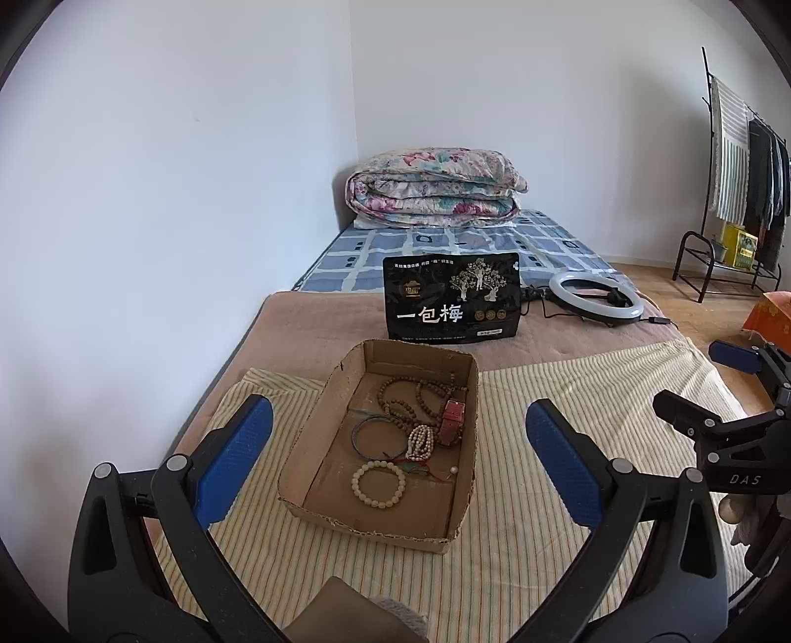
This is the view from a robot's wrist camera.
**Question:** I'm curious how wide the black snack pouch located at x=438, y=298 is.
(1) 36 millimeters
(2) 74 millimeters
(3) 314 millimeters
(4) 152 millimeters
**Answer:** (4) 152 millimeters

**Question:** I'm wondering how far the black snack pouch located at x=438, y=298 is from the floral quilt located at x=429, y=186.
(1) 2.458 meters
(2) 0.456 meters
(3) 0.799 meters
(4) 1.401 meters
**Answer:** (3) 0.799 meters

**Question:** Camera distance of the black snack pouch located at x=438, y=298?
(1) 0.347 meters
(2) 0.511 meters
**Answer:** (2) 0.511 meters

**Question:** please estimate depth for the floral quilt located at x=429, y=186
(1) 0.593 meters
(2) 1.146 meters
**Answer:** (2) 1.146 meters

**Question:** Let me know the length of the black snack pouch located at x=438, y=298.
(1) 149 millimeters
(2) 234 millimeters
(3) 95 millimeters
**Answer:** (2) 234 millimeters

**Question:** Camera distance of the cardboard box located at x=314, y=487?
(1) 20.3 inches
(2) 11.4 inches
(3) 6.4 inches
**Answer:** (2) 11.4 inches

